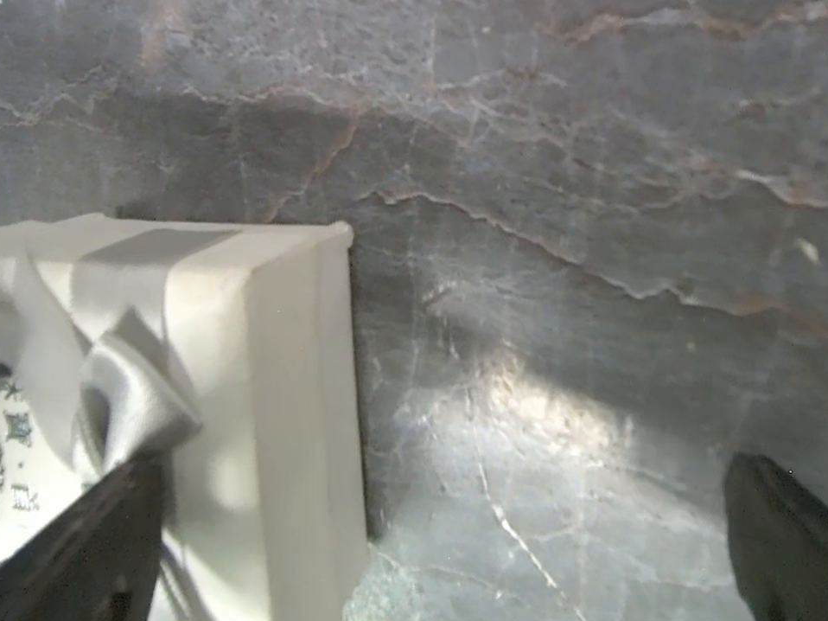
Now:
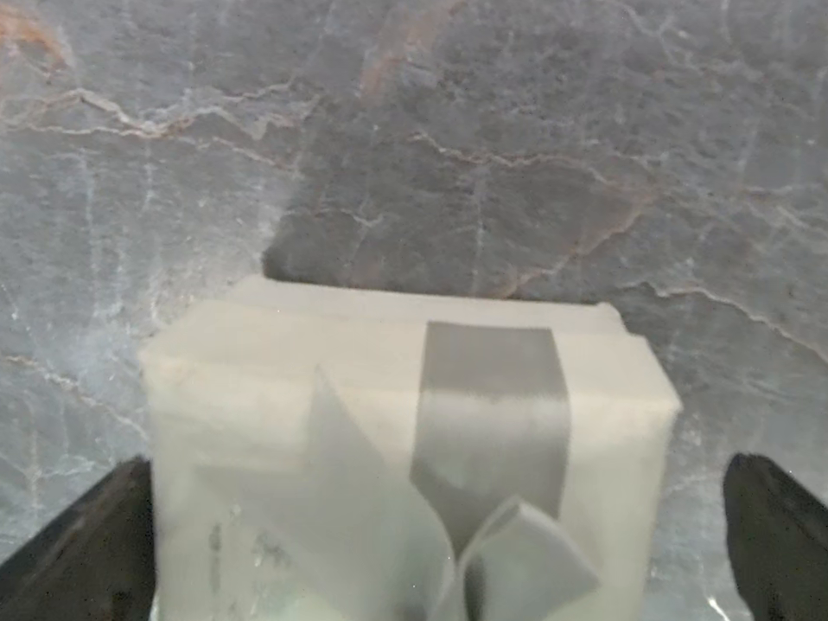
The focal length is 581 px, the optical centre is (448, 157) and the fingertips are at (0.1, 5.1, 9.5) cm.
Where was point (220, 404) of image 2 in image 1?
out of view
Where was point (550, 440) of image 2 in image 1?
[151, 298]
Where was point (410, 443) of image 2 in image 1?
[68, 297]
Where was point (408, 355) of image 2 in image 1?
[101, 243]
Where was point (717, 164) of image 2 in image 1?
[409, 69]
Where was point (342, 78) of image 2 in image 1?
[131, 53]
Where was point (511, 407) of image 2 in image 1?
[128, 273]
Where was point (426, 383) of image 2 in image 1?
[86, 257]
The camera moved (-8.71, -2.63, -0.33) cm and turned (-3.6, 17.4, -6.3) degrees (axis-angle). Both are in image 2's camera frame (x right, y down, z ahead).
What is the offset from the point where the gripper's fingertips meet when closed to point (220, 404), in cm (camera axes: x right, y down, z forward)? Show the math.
Match in image 1: out of view, so can't triangulate
Estimated depth: about 7.6 cm
Right of the camera: about -3.0 cm
Down from the camera: about 3.0 cm
Offset = (right, down, depth) - fingertips = (-3.0, 3.0, 7.6) - (0.1, 5.1, 9.5) = (-3.1, -2.1, -1.9) cm
Would the fingertips close on that exact spot? no
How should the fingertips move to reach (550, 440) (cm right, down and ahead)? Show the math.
Match in image 1: (151, 298)
Lens distortion: small
Corrected for the turn = (151, 298) rotated by (3.6, -17.4, 6.3) degrees = (-132, 238)
Disparity in x = -132 - 550 = -682 px
Pixels from centre = -132 - 448 = -580 px
Depth = (focal length * move right - pixels from centre * move ahead) / disparity = (581 * (-8.71) - (-580) * (-0.33)) / (-682) = (-5060.51 - 191.4) / (-682) = -5251.91 / (-682) = 7.7 cm
Right of the camera: about 1.4 cm
Down from the camera: about 3.5 cm
Offset = (right, down, depth) - fingertips = (1.4, 3.5, 7.7) - (0.1, 5.1, 9.5) = (1.3, -1.6, -1.8) cm
Would the fingertips close on that exact spot? no
